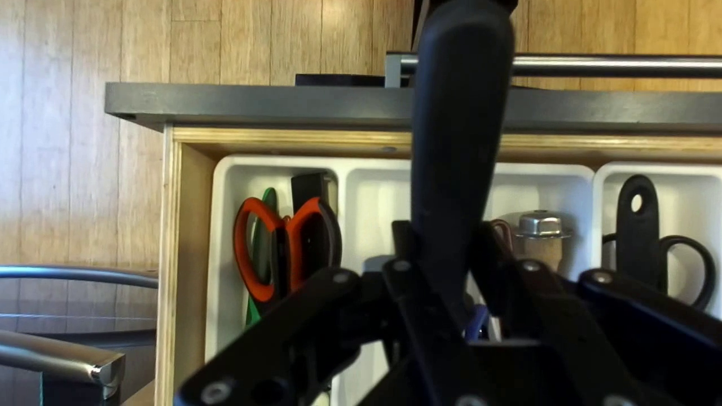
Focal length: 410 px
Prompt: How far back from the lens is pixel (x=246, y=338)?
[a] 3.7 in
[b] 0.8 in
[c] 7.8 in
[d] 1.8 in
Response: a

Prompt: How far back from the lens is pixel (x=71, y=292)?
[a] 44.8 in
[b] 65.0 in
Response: a

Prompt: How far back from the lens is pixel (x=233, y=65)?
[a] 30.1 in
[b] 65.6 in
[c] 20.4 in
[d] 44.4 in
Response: d

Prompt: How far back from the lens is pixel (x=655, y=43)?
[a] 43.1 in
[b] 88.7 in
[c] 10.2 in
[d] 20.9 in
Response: a

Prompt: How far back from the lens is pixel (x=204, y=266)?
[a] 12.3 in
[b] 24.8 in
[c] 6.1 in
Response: a

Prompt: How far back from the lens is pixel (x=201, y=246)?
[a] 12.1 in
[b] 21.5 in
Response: a

